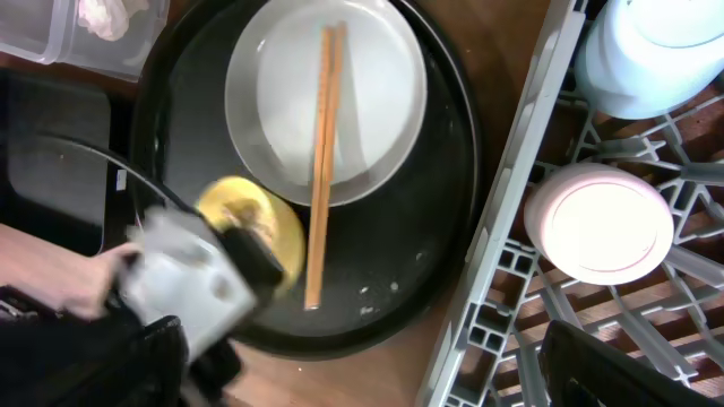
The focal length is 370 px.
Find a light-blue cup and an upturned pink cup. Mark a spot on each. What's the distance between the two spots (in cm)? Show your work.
Light-blue cup: at (656, 46), depth ≈ 16.4 cm
Upturned pink cup: at (600, 221), depth ≈ 17.8 cm
Offset across the image ≈ 8.1 cm
Depth offset = 17.8 − 16.4 = 1.4 cm
Straight-line distance = √(offset across the image² + depth offset²) = √(8.1² + 1.4²) = 8.2 cm
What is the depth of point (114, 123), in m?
0.37
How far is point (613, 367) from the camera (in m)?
0.07
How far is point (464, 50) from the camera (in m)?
0.29
